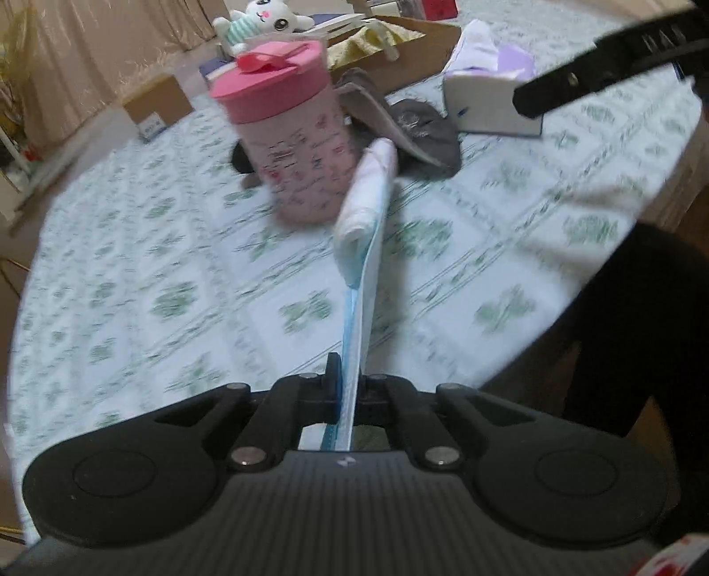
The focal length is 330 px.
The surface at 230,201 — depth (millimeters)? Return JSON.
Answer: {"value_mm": 324}
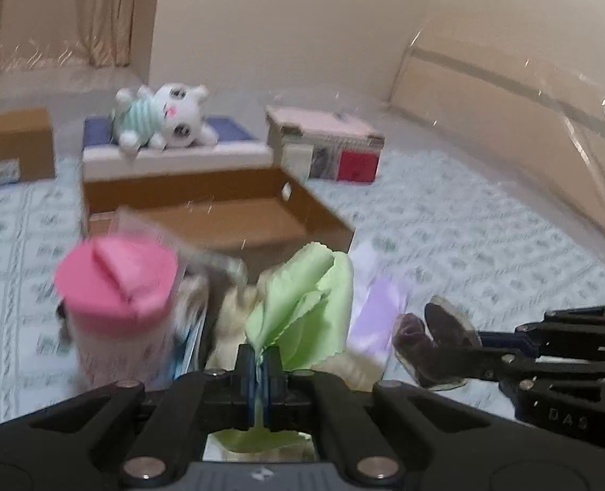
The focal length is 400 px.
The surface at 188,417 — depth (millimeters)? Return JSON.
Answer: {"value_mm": 75}
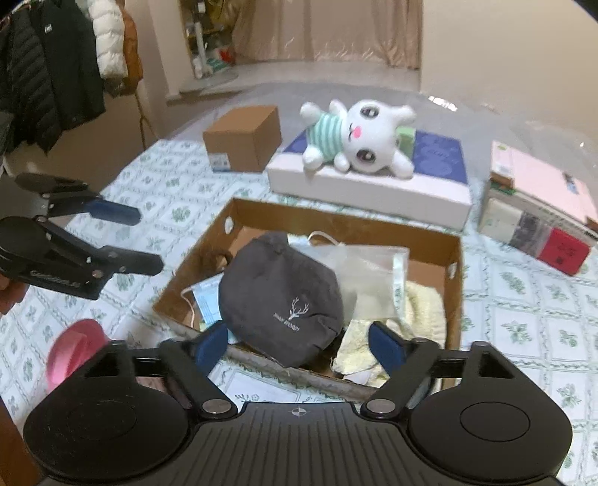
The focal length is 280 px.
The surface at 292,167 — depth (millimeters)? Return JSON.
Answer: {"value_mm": 464}
